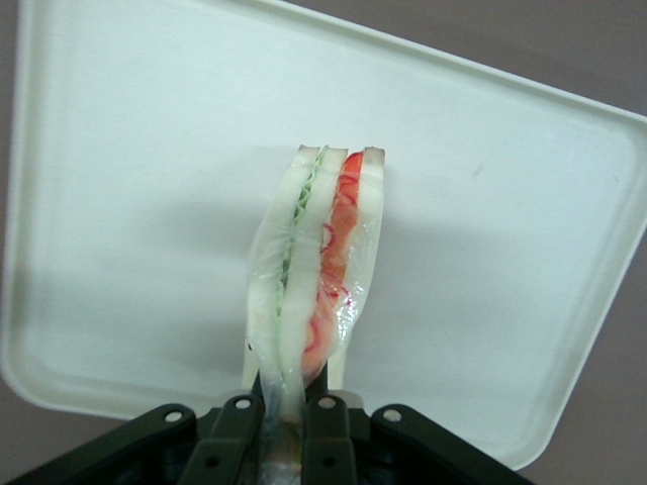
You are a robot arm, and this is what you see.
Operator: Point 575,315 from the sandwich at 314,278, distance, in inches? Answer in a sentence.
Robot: The distance of point 575,315 from the sandwich at 314,278 is about 9.1 in.
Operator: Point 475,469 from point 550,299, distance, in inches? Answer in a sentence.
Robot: The distance of point 475,469 from point 550,299 is about 8.7 in.
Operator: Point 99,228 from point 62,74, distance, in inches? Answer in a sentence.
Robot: The distance of point 99,228 from point 62,74 is about 3.4 in.
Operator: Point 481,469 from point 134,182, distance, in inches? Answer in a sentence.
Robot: The distance of point 481,469 from point 134,182 is about 8.7 in.
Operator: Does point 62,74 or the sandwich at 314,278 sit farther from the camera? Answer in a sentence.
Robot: Given point 62,74 and the sandwich at 314,278, the farther one from the lens is point 62,74.
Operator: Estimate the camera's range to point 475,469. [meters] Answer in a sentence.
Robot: The camera is separated from point 475,469 by 0.089 m.
